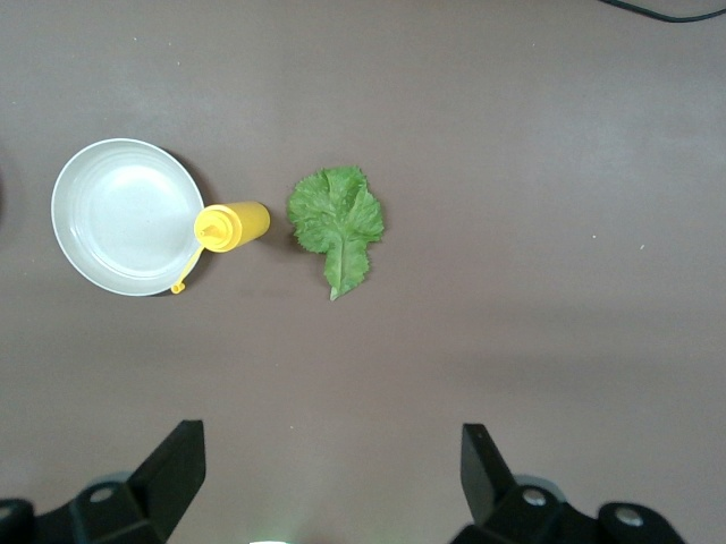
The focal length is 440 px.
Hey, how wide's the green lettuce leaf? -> That'd be about 4.2 in.
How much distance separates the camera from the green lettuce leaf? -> 21.7 in from the camera.
